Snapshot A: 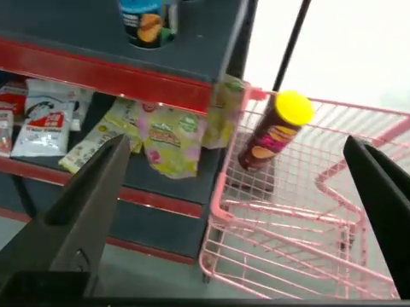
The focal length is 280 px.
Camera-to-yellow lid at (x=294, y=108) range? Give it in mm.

455

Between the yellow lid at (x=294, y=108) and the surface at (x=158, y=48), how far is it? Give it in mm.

241

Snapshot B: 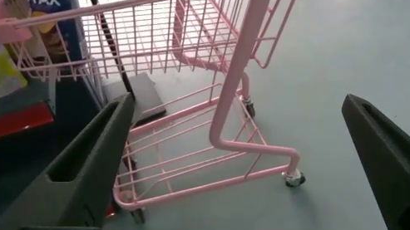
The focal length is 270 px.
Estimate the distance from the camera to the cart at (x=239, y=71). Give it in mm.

498

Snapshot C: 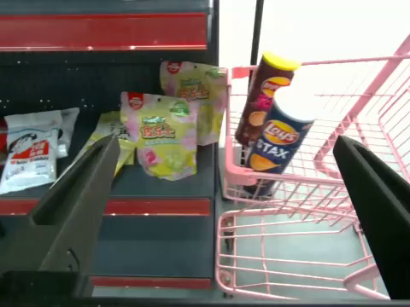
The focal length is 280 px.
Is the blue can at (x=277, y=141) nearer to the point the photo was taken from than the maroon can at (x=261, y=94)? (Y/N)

Y

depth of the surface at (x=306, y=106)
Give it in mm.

386

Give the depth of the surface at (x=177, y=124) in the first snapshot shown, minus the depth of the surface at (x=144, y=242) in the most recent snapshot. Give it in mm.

-381

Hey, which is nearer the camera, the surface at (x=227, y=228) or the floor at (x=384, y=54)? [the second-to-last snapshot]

surface at (x=227, y=228)

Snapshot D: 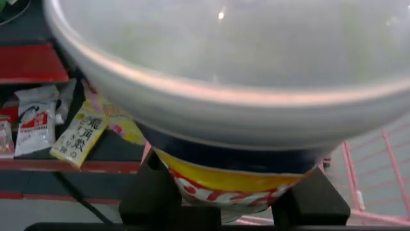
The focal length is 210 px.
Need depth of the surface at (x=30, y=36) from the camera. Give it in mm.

223

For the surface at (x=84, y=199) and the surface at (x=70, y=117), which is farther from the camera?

surface at (x=84, y=199)

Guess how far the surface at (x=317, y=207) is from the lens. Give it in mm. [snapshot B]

973

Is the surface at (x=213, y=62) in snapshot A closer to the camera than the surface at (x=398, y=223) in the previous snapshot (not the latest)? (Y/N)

N

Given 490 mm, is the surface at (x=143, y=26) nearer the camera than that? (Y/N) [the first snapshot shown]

Y

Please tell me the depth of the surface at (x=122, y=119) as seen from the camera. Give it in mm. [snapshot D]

516

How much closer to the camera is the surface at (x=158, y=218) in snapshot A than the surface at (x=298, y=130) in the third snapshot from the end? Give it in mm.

162

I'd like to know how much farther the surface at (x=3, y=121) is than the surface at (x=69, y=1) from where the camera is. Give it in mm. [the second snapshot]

157

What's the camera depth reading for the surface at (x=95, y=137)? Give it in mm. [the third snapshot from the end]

99

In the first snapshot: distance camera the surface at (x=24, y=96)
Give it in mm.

767

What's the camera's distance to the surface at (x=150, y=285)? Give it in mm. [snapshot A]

1034

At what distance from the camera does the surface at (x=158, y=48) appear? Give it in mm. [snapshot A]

332

